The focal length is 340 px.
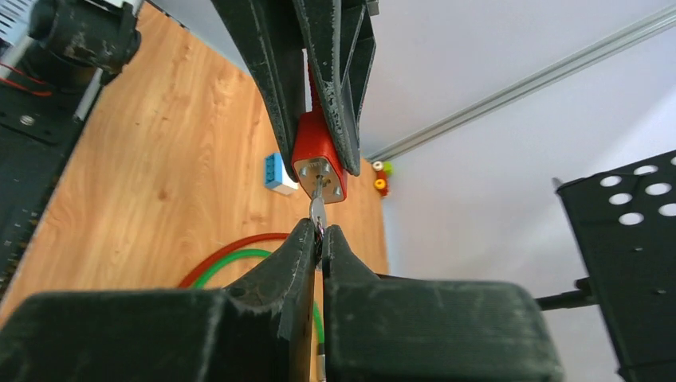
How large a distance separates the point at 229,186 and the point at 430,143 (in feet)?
2.030

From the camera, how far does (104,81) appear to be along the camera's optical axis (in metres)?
0.448

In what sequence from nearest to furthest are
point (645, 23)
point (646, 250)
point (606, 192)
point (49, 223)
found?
point (49, 223)
point (646, 250)
point (606, 192)
point (645, 23)

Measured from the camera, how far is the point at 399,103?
0.895 metres

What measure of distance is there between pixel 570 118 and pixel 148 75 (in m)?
0.853

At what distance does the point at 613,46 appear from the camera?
74.5 centimetres

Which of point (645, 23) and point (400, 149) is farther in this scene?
point (400, 149)

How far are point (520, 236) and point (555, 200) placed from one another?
103 millimetres

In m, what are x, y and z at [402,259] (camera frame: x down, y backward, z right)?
(0.185, -0.892, 0.176)

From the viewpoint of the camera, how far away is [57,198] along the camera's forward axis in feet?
1.262

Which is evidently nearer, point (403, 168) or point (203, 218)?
point (203, 218)

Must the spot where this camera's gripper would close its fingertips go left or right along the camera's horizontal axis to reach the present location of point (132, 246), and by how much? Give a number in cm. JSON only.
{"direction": "left", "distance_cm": 24.8}

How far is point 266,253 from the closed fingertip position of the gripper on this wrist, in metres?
0.459

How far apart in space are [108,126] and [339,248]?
0.477 meters

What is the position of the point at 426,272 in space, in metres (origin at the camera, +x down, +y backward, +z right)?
(0.205, -0.835, 0.224)

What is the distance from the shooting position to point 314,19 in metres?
0.127

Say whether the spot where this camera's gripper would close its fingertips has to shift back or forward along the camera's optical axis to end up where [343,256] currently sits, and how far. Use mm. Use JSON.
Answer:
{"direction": "back", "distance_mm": 48}

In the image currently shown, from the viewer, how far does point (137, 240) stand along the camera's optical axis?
434 millimetres

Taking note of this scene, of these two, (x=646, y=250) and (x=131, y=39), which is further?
(x=646, y=250)

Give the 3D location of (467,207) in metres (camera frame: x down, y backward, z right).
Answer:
(0.045, -0.835, 0.325)

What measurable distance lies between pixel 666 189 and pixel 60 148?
784 millimetres

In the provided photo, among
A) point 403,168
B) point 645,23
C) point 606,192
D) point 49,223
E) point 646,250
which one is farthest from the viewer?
point 403,168

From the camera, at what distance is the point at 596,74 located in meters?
0.760

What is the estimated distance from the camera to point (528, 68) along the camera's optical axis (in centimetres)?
81.0

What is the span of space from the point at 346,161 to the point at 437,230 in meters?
0.767

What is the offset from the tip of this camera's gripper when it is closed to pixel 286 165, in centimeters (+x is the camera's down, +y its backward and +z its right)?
(-2.8, -0.3, -1.5)

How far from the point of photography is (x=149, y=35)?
0.568 m
